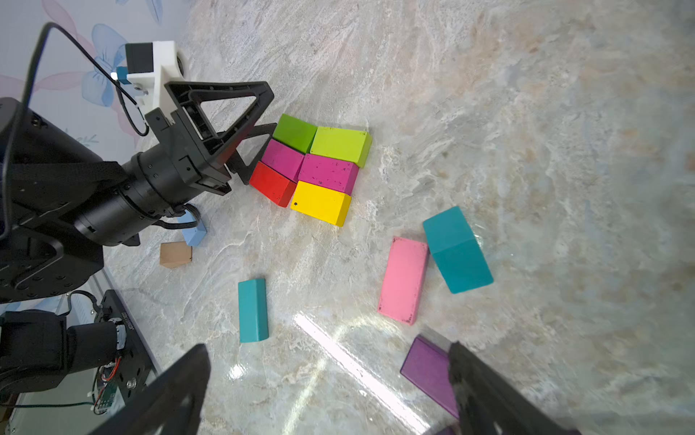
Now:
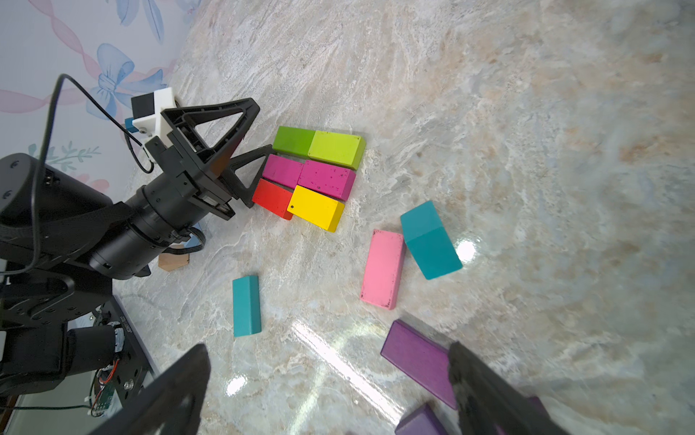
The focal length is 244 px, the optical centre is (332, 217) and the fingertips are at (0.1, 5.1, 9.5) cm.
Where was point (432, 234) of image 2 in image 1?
[461, 246]
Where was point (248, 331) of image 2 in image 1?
[255, 337]
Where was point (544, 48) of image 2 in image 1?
[596, 35]
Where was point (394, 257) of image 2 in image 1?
[417, 268]
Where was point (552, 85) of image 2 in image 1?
[606, 79]
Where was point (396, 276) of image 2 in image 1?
[418, 289]
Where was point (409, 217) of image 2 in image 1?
[434, 224]
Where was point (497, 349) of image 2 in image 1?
[531, 374]
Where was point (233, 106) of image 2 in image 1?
[245, 88]
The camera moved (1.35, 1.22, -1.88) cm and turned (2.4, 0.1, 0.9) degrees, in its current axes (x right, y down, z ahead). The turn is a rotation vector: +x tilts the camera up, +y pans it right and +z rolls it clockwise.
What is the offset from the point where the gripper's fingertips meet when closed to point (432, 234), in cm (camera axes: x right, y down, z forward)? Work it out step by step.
Same point in image 1: (461, 246)
Lens distortion: small
Corrected for the turn = (461, 246) rotated by (-2.4, -0.1, -0.9) degrees = (462, 254)
Shift in x = 462 - 432 = 30 px
Pixels from centre = 462 - 332 = 130 px
Depth = (focal length × move right - pixels from centre × move ahead) / shift = (244 × 1.35 - 130 × (-1.88)) / 30 = (329.4 - (-244.4)) / 30 = 573.8 / 30 = 19.1 cm
Right of the camera = (x - centre x) × depth / focal length = (432 - 332) × 19.1 / 244 = 7.8 cm
Down from the camera = (y - centre y) × depth / focal length = (234 - 217) × 19.1 / 244 = 1.3 cm
From the fingertips = (right, down, depth) - fingertips = (7.8, 1.3, 19.1) - (0.1, 5.1, 9.5) = (7.7, -3.8, 9.6) cm
Is that point where the fingertips would close? no
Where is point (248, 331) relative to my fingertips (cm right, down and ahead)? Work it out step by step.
Same point in image 1: (255, 337)
Lens distortion: small
Corrected for the turn = (255, 337) rotated by (-2.4, -0.1, -0.9) degrees = (255, 351)
Shift in y = 351 - 331 = 20 px
Pixels from centre = 351 - 217 = 134 px
Depth = (focal length × move down - pixels from centre × move ahead) / shift = (244 × 1.22 - 134 × (-1.88)) / 20 = (297.68 - (-251.92)) / 20 = 549.6 / 20 = 27.5 cm
Right of the camera ≈ -9.4 cm
Down from the camera ≈ 12.0 cm
From the fingertips = (right, down, depth) - fingertips = (-9.4, 12.0, 27.5) - (0.1, 5.1, 9.5) = (-9.5, 6.9, 18.0) cm
Is that point where the fingertips would close? no
